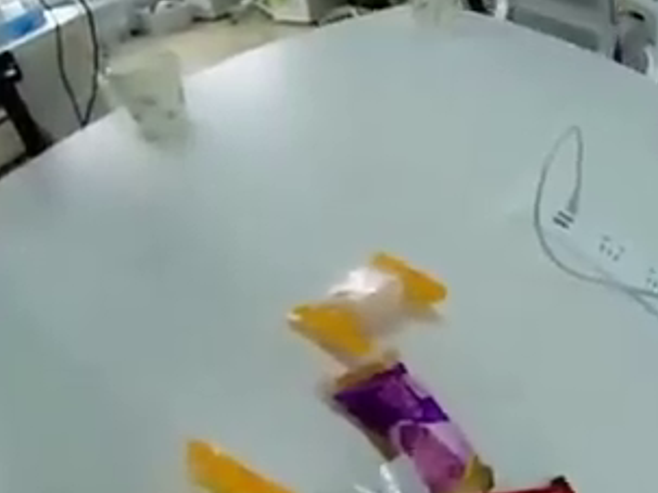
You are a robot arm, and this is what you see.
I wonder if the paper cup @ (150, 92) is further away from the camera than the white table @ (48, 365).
yes

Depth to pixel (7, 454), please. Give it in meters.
about 0.190 m

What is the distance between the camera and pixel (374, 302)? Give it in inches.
about 9.3 in

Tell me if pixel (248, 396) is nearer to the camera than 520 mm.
yes

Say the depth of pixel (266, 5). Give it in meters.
about 3.642 m

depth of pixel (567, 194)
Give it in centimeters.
about 34.8 cm

